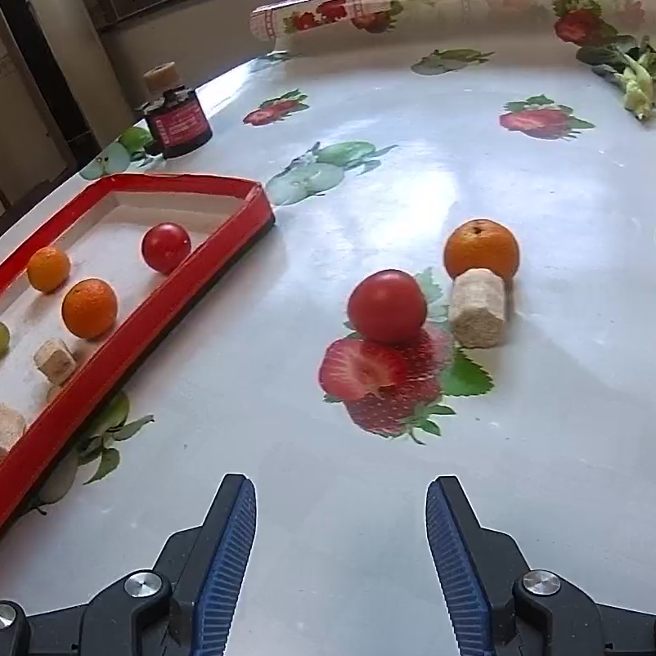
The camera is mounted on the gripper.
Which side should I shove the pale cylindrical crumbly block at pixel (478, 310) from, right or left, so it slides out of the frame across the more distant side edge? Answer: right
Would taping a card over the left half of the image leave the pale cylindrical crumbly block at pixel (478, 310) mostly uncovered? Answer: yes
